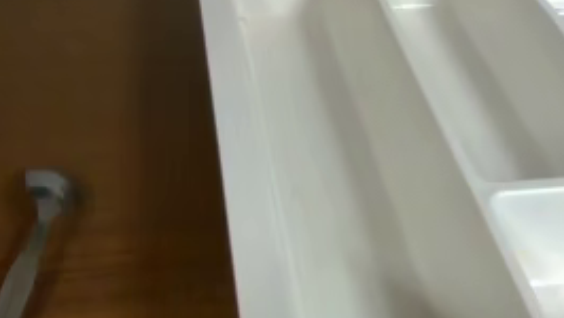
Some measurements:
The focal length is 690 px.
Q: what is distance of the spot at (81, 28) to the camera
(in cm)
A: The depth is 40.7 centimetres.
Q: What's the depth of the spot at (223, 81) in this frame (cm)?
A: The spot at (223, 81) sits about 30.0 centimetres away.
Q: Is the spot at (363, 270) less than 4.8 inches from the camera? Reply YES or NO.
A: NO
